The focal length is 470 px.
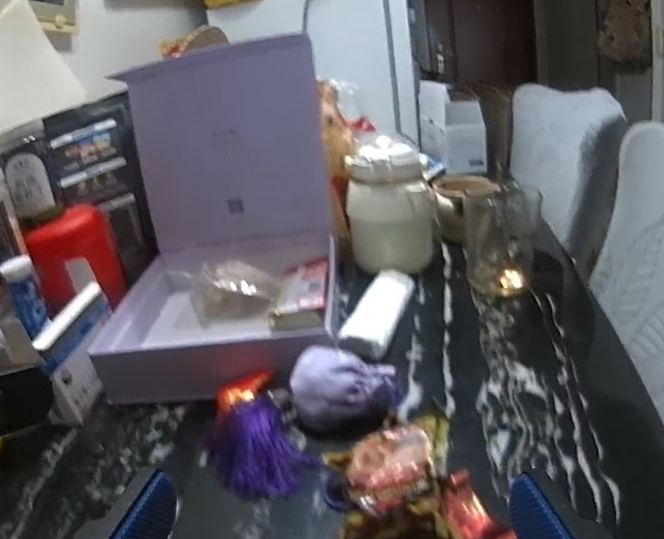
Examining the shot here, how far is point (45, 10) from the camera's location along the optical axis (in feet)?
1.935

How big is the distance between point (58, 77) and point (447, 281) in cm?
69.1

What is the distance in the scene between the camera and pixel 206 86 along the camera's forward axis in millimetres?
498

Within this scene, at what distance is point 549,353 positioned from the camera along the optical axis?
15.40 inches

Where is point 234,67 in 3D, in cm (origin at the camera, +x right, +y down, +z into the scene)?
(-11.0, -23.3, 48.9)

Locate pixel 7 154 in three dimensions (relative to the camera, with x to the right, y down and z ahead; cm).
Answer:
(-33.9, -13.6, 39.9)

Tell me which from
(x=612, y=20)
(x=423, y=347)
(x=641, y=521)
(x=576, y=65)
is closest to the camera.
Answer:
(x=641, y=521)

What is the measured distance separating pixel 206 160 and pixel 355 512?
0.428 meters

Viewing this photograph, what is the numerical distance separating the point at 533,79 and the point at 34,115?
3.866 metres

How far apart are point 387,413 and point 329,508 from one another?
9.2 cm

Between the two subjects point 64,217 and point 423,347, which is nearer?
point 423,347

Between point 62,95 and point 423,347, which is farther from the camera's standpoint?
point 62,95

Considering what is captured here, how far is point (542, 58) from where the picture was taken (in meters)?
3.313

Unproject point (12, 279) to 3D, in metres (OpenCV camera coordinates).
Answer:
(-0.303, -0.002, 0.370)

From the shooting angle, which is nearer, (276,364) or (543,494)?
(543,494)

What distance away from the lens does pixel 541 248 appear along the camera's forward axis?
598 mm

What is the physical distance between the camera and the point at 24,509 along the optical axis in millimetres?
283

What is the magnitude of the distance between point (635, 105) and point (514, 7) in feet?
6.405

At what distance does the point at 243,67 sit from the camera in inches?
19.30

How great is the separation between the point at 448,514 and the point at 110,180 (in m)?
0.524

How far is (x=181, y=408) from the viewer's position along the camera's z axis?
0.385m

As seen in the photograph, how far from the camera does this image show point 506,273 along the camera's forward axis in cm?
47.7

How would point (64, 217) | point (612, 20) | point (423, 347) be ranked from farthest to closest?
point (612, 20), point (64, 217), point (423, 347)
